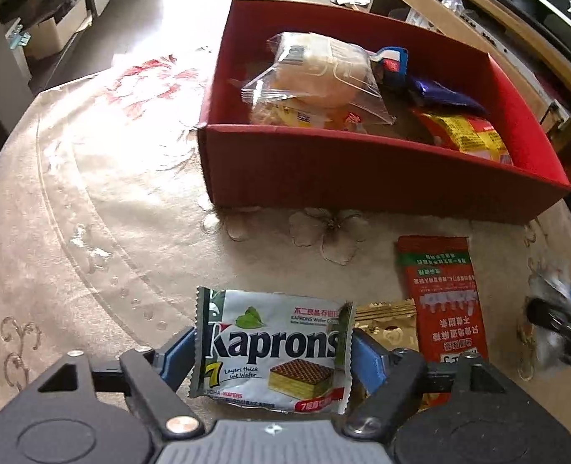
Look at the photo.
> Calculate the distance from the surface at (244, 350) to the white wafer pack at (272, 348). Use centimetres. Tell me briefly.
About 1.3 cm, straight-line.
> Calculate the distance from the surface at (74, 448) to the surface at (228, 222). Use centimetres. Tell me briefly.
About 15.5 cm, straight-line.
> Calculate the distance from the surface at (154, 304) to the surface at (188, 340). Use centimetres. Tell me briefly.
About 5.1 cm, straight-line.
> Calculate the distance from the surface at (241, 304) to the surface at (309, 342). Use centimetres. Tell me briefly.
About 3.6 cm, straight-line.
